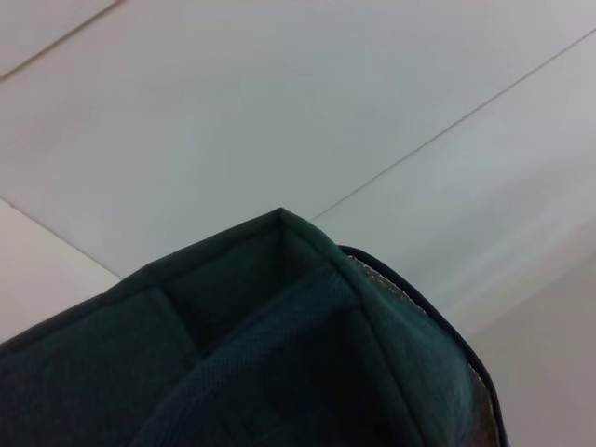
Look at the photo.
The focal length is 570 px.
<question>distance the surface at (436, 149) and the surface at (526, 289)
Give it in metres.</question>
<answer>about 0.918m</answer>
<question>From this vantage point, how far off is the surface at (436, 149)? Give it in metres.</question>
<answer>about 0.702m</answer>
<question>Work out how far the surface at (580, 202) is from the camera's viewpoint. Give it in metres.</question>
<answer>about 1.141m</answer>
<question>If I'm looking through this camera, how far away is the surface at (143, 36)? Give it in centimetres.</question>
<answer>about 39.2cm</answer>
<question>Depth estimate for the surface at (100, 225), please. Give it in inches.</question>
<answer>about 20.2in</answer>
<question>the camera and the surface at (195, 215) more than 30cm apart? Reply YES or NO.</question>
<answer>YES</answer>
